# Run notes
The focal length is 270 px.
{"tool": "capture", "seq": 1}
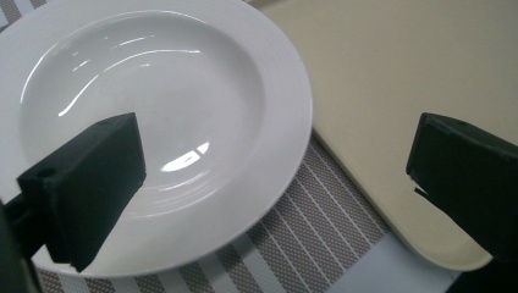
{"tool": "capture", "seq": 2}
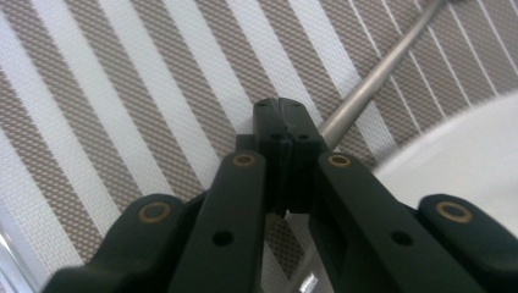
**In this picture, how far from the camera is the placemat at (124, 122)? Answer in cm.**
I'd estimate 10.1 cm.

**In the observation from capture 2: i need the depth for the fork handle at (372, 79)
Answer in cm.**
Around 10.8 cm.

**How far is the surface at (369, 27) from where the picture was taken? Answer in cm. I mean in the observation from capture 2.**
Approximately 10.8 cm.

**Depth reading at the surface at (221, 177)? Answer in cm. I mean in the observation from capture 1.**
I'd say 16.9 cm.

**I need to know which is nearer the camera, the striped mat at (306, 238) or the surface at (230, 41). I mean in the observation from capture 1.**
The striped mat at (306, 238), I think.

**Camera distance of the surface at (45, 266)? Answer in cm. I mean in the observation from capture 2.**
I'd estimate 9.9 cm.

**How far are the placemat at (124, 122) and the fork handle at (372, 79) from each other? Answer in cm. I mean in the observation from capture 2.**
approx 10.0 cm

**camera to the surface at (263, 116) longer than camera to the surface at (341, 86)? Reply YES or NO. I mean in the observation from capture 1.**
NO.

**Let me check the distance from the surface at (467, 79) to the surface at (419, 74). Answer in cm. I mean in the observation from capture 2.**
~2.2 cm

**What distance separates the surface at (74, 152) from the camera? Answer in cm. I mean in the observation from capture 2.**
Maybe 9.9 cm.

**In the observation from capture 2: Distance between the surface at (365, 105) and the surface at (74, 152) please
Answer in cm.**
~11.5 cm

